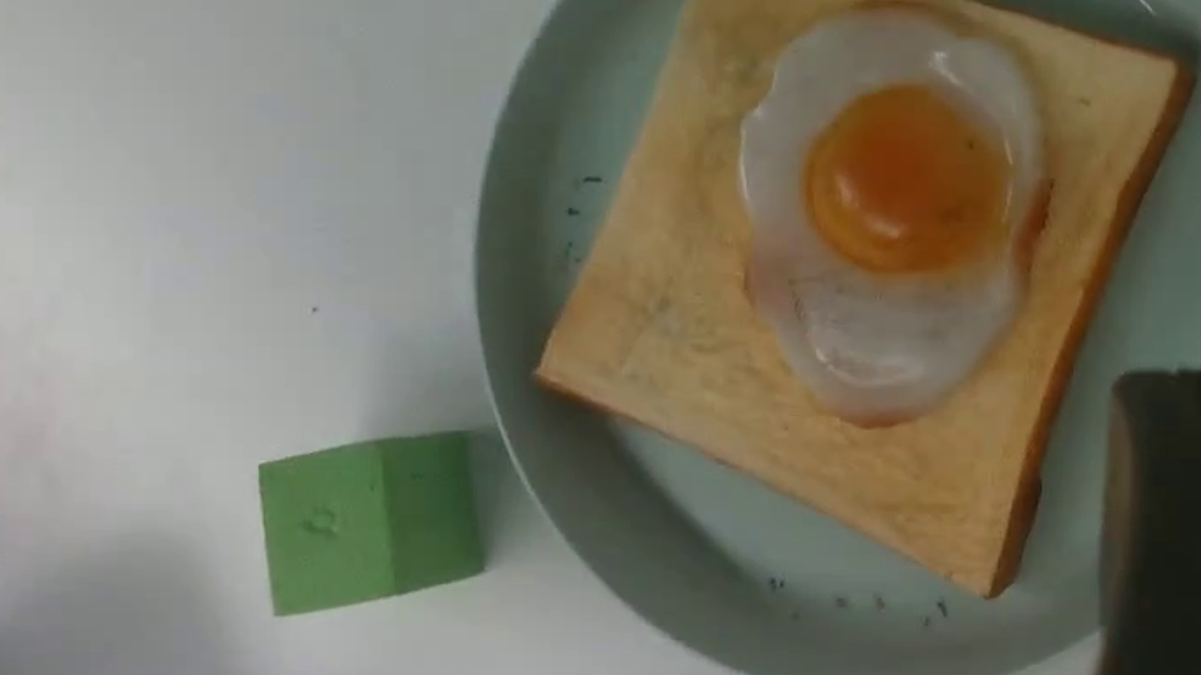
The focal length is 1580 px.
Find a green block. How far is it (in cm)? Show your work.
Pixel: (367, 502)
Endpoints: (267, 537), (473, 507)
Span in pixels = √((473 − 267)² + (537 − 507)²) = 208 px
Physical span ≈ 4.7 cm
Distance from the camera = focal length × physical span / span in pixels = 1580 × 4.7 / 208 = 35.7 cm
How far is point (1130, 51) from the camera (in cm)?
32.2
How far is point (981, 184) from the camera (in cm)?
32.5
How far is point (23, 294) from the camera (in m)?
0.453
